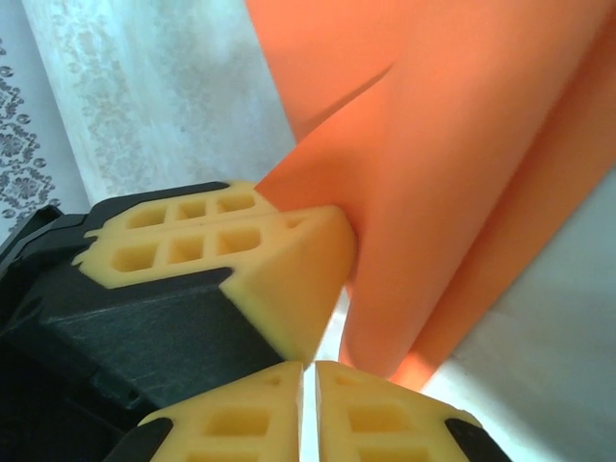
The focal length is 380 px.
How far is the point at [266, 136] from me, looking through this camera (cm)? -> 12.5 cm
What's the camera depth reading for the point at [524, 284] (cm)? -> 7.1 cm
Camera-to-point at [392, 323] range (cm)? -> 8.8 cm
